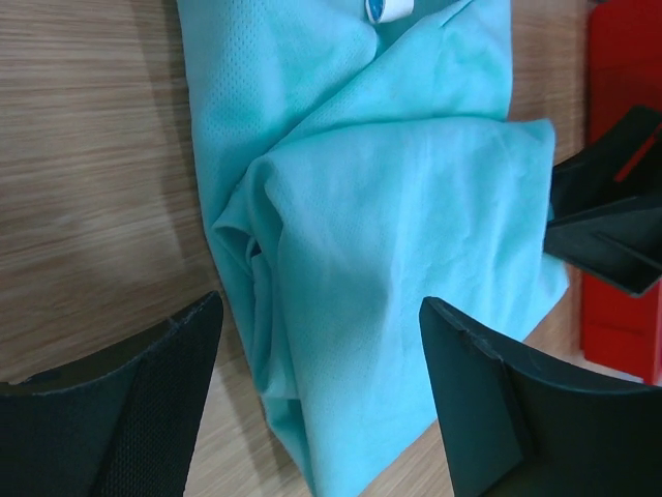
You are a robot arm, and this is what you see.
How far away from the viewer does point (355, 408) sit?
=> Maybe 15.3 centimetres.
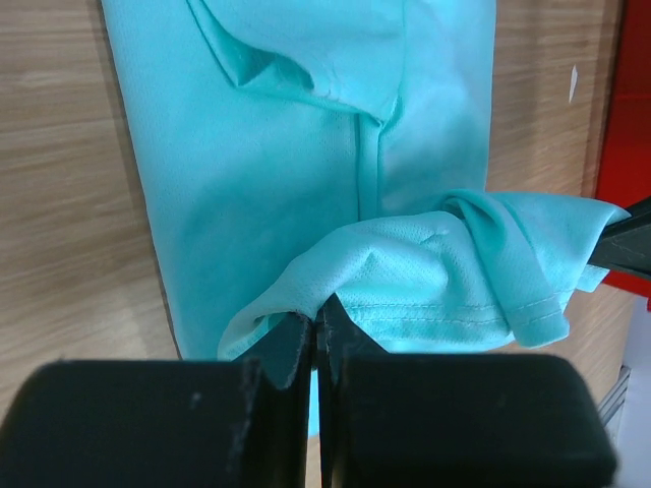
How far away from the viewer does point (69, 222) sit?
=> Maybe 14.0 centimetres.
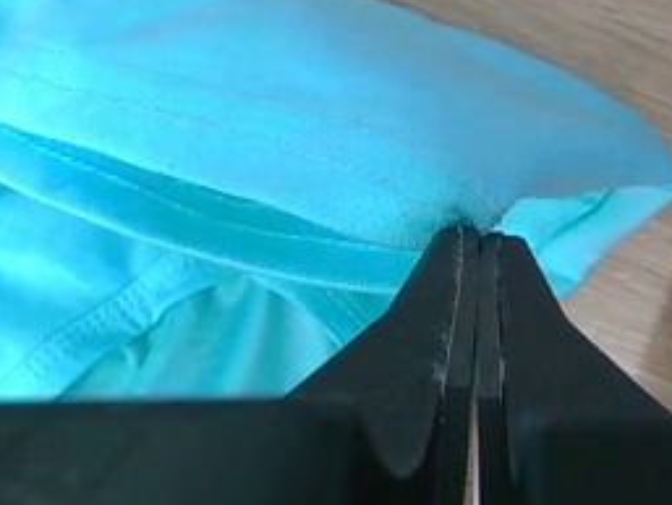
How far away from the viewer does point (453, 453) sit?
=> Maybe 7.9 centimetres.
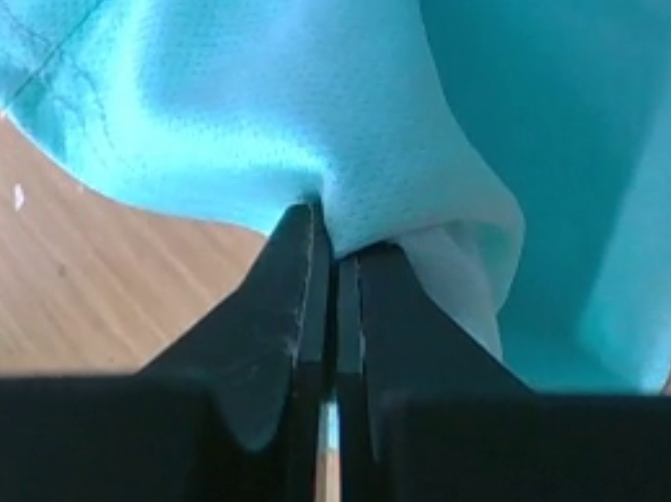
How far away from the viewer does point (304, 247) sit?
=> Maybe 12.3 centimetres.
